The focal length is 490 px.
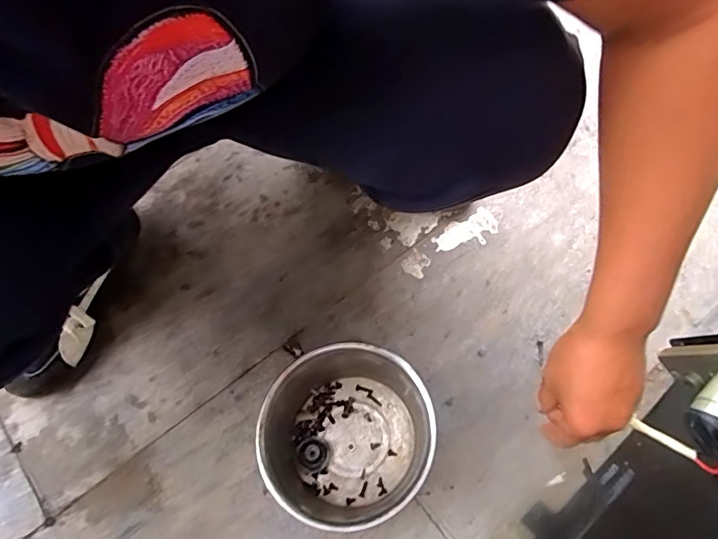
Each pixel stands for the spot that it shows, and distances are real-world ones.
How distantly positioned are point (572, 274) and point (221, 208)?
1.530ft

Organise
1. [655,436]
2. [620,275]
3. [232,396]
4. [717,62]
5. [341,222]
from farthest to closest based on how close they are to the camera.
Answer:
[341,222], [232,396], [655,436], [620,275], [717,62]

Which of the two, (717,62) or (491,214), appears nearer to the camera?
(717,62)

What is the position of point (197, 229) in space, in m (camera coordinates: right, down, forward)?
(-0.209, -0.053, 0.656)

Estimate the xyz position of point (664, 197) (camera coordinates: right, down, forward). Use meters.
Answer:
(0.176, -0.041, 0.267)

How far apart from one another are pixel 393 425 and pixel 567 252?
311mm

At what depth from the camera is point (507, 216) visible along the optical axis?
25.05 inches

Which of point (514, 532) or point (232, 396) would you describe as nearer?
point (514, 532)

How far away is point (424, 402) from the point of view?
1.492 feet

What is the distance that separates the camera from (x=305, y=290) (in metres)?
0.603

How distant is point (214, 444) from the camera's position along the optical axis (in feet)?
1.798

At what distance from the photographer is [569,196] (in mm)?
644

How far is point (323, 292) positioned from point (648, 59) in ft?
1.409

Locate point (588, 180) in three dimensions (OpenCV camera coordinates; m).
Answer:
(0.317, -0.123, 0.648)

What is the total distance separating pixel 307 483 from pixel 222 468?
94 millimetres

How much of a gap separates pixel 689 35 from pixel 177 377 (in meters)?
0.564

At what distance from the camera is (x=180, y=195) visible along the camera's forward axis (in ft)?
2.214

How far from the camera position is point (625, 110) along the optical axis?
26.9 centimetres

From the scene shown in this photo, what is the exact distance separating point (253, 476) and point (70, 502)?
188 mm

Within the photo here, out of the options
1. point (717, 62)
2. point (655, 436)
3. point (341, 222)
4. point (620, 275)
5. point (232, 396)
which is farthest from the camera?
point (341, 222)

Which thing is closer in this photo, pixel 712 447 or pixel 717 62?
pixel 717 62

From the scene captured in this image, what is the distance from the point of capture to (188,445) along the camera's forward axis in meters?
0.549

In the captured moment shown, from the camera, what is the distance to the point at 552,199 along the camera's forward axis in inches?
25.41
